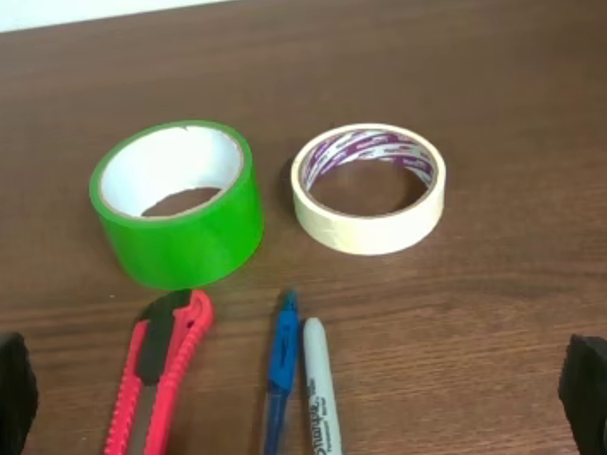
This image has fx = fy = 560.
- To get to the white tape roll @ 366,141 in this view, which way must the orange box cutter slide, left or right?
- right
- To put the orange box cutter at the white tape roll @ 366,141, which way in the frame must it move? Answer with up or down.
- up
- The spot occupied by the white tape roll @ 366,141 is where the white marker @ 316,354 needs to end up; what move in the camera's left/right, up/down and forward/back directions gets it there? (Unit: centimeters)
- right: 3.5 centimeters, up: 10.1 centimeters and forward: 10.8 centimeters
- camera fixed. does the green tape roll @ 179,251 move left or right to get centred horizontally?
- right
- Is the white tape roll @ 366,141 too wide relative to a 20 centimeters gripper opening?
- no
